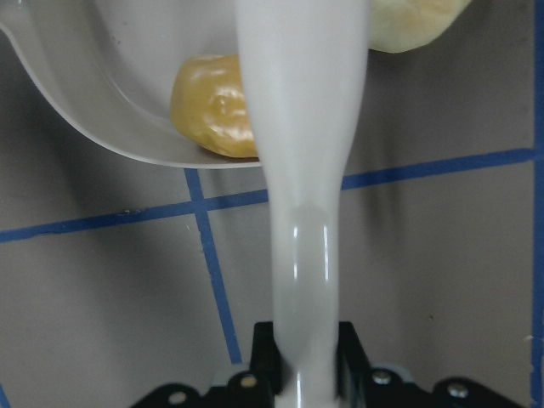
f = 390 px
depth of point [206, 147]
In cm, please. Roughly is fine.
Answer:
24 centimeters, roughly.
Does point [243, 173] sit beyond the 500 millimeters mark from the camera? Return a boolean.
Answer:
false
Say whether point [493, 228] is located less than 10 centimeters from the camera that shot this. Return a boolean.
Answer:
false
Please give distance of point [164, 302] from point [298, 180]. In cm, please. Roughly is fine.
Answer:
Roughly 24 centimeters.
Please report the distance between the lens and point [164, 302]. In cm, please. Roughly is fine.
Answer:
Approximately 32 centimeters.
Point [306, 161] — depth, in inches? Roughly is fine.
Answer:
Close to 5 inches.
